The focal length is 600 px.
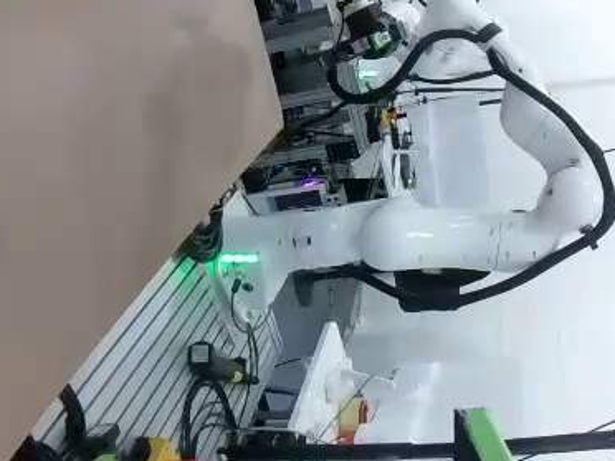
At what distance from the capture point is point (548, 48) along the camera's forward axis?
10.323 feet

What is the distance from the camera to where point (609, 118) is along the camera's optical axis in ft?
10.544

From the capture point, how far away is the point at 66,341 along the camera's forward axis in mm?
501

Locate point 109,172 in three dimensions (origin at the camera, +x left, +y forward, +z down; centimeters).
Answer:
(19.4, 56.7, -5.8)

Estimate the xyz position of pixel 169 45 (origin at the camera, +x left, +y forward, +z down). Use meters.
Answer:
(0.158, 0.663, -0.217)

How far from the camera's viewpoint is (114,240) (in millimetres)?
570

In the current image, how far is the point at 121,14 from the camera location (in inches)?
23.15

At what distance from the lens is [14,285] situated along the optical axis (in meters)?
0.450

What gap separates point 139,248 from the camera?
1.979 feet

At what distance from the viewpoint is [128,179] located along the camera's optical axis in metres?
0.593

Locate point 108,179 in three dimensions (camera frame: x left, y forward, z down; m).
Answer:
(0.195, 0.566, -0.052)

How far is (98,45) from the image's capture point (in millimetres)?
556
